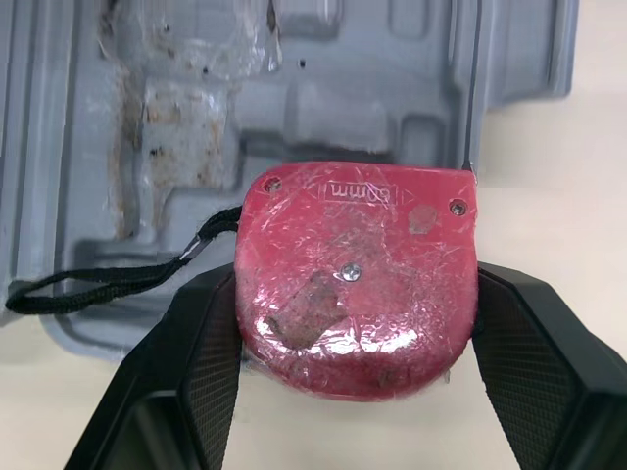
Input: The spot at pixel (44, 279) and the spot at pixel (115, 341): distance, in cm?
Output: 3
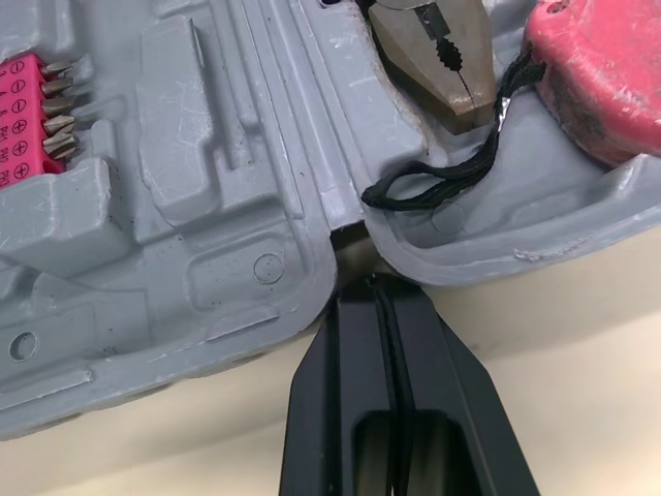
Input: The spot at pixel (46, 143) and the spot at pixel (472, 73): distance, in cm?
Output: 13
